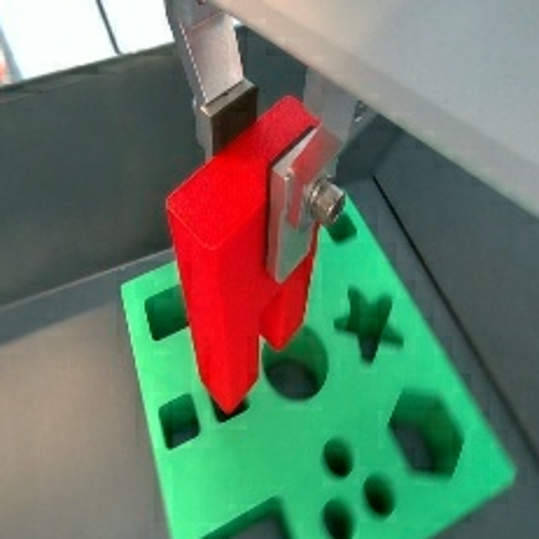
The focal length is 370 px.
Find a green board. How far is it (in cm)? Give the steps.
Pixel: (355, 442)
Endpoints: (157, 462), (452, 365)
Size in pixels = sqrt((452 - 157)^2 + (462 - 365)^2) = 311 px
True size: about 23.1 cm
Depth = focal length * true size / size in pixels = 370 * 23.1 / 311 = 27.5 cm
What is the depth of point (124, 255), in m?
0.389
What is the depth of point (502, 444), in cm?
30.6
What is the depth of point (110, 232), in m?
0.372
